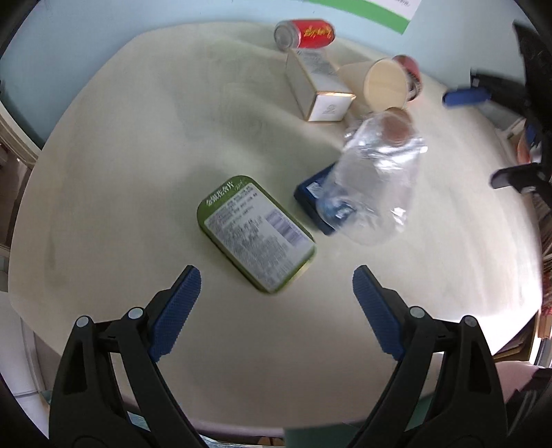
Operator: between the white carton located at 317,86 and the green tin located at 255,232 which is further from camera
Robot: the white carton
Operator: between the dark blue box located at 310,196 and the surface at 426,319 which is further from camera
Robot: the dark blue box located at 310,196
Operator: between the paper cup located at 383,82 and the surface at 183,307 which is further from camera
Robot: the paper cup located at 383,82
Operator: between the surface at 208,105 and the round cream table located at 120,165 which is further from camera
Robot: the surface at 208,105
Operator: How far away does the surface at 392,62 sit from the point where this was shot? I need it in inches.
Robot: approximately 6.6 in
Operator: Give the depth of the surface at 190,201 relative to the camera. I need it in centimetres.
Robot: approximately 19.0 cm
